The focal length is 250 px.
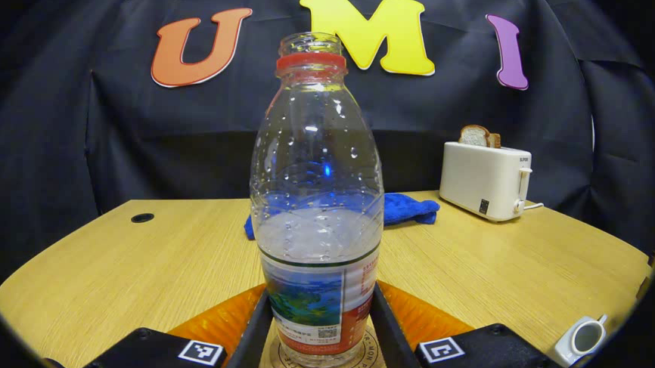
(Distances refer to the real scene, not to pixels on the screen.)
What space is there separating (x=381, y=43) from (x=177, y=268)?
2.084 feet

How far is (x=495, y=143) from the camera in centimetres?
40.7

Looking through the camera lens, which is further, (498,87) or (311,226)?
(498,87)

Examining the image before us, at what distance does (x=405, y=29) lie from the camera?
462 millimetres

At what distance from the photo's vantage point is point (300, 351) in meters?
0.108

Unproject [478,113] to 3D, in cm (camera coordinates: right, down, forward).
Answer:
(39.9, -21.2, 51.7)

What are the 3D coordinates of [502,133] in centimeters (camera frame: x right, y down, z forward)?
(50.3, -16.7, 53.9)

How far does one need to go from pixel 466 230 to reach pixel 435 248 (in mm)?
97

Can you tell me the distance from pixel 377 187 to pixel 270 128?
5.3 centimetres

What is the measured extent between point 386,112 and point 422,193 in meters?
0.234

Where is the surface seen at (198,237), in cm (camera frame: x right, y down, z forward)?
(-20.0, 9.4, 32.4)

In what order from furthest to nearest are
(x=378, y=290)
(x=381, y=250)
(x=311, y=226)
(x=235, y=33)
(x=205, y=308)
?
(x=235, y=33) > (x=381, y=250) > (x=205, y=308) > (x=378, y=290) > (x=311, y=226)

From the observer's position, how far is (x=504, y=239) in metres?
0.303

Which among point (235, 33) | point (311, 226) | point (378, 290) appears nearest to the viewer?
point (311, 226)

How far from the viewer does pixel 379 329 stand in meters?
0.101

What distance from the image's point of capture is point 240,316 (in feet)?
0.313

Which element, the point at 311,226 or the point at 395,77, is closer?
the point at 311,226

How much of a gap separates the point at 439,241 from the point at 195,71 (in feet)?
2.112

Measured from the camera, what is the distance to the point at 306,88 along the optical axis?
9.3cm

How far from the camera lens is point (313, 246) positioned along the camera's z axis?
0.290ft

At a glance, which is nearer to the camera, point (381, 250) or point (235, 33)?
point (381, 250)

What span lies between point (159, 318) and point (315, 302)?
0.177 meters

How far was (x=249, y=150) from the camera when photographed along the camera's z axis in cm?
50.8
